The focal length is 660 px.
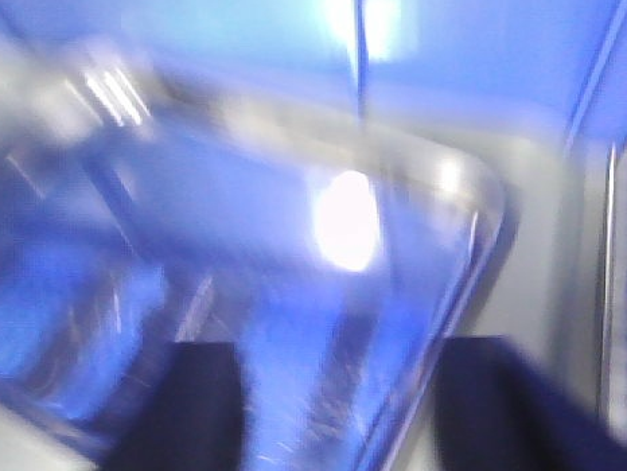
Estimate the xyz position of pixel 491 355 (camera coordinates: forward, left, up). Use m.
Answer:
(0.107, -0.028, -0.019)

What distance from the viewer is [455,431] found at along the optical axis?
0.095m

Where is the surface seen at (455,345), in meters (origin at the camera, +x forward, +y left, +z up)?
(0.109, -0.023, -0.018)

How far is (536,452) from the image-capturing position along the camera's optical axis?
3.36 inches

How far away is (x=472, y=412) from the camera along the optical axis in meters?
0.095

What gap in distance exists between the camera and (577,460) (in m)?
0.079

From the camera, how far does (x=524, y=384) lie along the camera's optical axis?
9.9 centimetres

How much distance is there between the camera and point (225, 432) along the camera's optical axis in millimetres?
91

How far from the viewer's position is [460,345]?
4.32 inches

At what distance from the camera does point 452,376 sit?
0.341 feet

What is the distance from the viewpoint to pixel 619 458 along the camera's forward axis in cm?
8.0
